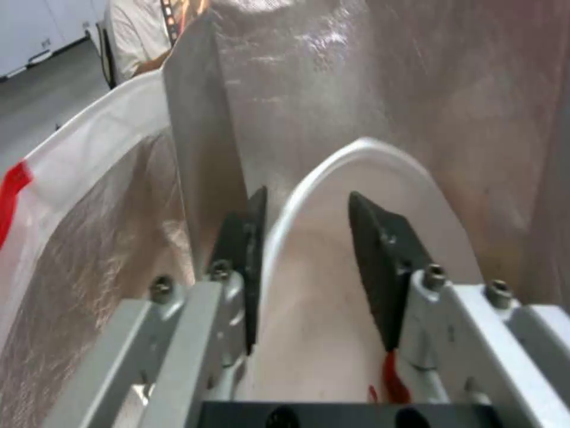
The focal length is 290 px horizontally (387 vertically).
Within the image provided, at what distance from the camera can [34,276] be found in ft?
0.49

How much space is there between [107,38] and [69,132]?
73.69 inches

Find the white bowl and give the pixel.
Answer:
[385,172]

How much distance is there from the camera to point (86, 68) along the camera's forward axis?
2.54 m

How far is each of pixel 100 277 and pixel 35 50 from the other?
105.90 inches

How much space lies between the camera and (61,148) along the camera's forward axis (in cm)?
16.3

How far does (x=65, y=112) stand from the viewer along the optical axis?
8.039 feet

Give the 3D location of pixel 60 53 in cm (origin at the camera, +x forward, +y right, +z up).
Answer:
(221.5, -172.2, 93.3)

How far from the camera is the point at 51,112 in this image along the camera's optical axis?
2.38 metres

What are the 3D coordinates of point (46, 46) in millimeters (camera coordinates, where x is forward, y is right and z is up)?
(2138, -1766, 936)

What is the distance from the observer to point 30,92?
2.24 meters

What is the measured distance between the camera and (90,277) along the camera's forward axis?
185 mm

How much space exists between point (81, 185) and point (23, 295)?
0.177 feet

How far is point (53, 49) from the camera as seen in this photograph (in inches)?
85.41

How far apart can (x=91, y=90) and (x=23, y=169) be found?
10.005 feet
